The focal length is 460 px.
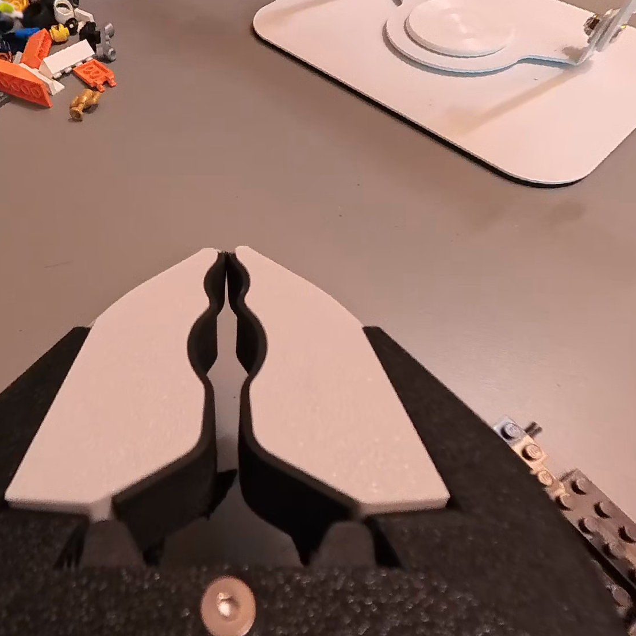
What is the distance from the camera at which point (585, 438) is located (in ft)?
0.61

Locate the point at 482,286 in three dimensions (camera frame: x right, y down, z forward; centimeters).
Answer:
(6.6, -1.5, 21.4)

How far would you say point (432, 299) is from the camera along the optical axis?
0.21m

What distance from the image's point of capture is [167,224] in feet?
0.69

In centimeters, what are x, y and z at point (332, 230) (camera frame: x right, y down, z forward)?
(0.4, -4.2, 21.9)

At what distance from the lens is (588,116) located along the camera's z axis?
0.27m

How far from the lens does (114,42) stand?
27.7cm

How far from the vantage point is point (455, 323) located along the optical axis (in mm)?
203

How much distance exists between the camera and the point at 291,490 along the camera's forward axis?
2.77 inches

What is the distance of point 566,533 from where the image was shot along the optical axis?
7.0cm

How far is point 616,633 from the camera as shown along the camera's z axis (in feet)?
0.20

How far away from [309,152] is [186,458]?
0.21m

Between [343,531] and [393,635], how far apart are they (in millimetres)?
13

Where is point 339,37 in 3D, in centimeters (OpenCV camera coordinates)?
(1.1, -18.2, 29.3)
